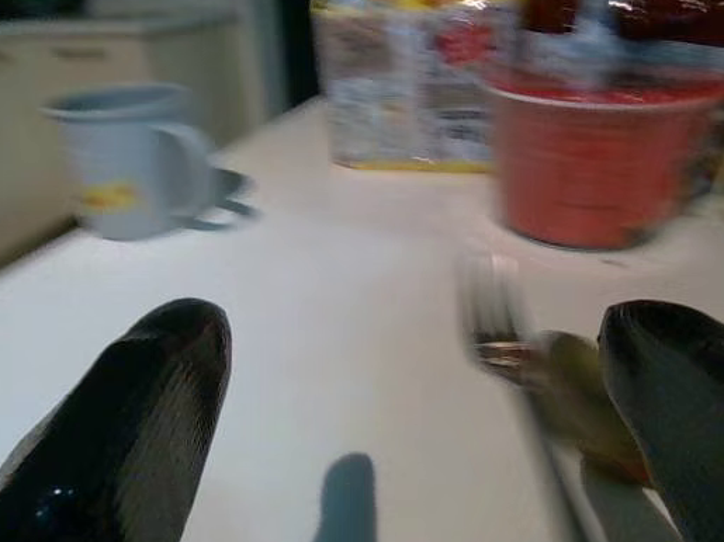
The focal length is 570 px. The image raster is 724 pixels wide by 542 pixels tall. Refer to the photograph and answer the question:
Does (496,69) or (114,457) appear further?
(496,69)

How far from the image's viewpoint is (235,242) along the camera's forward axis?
336 millimetres

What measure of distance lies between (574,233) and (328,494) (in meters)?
0.196

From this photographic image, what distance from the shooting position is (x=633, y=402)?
0.091m

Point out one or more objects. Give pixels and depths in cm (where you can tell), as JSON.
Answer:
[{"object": "spoon", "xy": [585, 400]}, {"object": "fork", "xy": [494, 303], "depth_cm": 25.9}]

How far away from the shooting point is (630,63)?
34.2 cm

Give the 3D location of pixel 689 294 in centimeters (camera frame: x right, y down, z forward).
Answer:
(15.1, 1.1, 25.8)

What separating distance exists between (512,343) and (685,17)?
22.4 centimetres

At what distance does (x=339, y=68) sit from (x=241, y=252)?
16.5 cm

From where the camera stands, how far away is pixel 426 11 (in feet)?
1.223

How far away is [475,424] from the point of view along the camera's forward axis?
0.193 m

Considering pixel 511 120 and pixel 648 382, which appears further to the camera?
pixel 511 120

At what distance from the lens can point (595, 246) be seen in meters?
0.298

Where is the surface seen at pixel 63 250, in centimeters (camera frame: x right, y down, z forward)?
(-17.6, -1.2, 33.9)

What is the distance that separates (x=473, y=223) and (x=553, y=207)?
5.4 cm

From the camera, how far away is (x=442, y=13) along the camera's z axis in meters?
0.369

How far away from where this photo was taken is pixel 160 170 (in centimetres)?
33.1

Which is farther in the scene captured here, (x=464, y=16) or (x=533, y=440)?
(x=464, y=16)
